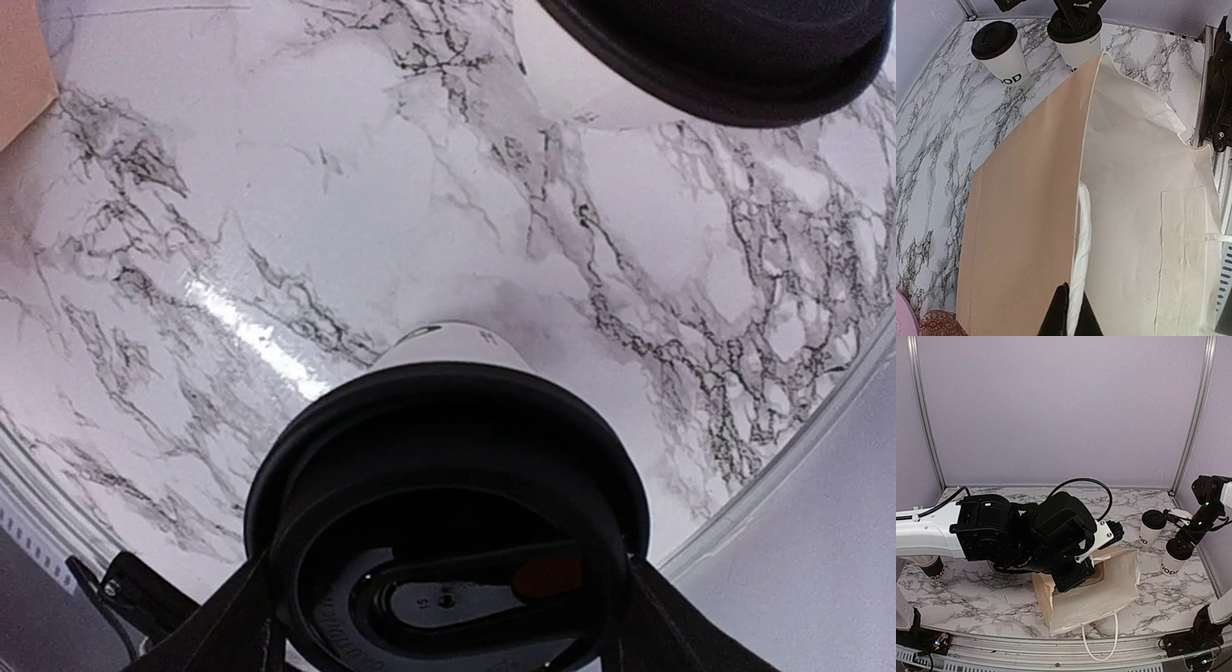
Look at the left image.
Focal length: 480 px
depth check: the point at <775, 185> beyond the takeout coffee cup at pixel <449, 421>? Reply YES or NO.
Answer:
YES
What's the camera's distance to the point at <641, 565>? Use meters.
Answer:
Looks like 0.078 meters.
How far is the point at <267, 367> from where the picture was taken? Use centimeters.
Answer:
20.5 centimeters from the camera.
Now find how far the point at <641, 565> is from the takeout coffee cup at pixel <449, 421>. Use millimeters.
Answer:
Around 46 millimeters.
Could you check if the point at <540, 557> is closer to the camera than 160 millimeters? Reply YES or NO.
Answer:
YES
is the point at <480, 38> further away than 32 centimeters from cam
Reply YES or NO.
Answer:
NO
